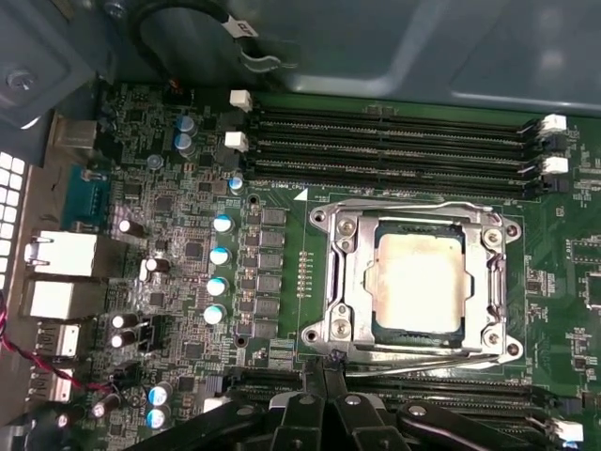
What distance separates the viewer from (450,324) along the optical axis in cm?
16.7

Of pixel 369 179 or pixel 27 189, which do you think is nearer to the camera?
pixel 27 189

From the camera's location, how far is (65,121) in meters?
0.157

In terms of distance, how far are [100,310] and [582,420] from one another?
0.227 meters

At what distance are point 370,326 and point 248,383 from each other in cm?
6.0

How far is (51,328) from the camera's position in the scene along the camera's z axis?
0.510ft

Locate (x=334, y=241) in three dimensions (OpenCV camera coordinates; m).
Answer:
(0.017, 0.005, 0.175)

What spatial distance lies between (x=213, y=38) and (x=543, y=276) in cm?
18.7

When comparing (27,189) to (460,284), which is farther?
(460,284)

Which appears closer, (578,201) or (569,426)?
(569,426)

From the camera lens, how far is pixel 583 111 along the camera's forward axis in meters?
0.189

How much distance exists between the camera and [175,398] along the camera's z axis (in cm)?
16.7

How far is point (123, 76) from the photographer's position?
18.5 centimetres

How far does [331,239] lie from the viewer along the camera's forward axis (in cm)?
17.5

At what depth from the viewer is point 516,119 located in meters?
0.188

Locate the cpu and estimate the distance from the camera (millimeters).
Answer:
(419, 279), 170 millimeters

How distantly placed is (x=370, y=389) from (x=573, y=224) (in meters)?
0.130

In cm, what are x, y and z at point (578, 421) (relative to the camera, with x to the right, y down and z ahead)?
(11.7, 8.0, 15.4)
